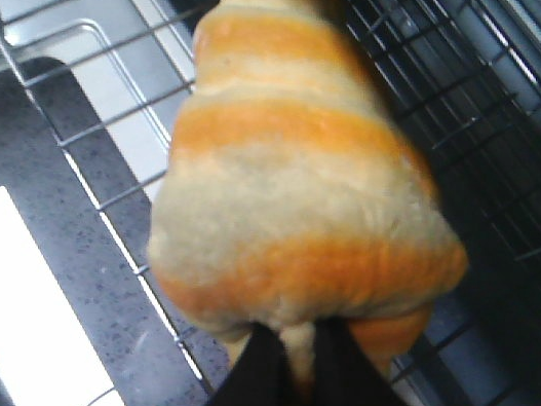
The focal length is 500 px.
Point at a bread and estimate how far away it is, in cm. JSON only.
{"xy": [300, 182], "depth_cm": 11.3}
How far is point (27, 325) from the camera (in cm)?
19.9
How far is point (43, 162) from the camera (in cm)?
22.2
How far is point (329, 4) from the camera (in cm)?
14.5
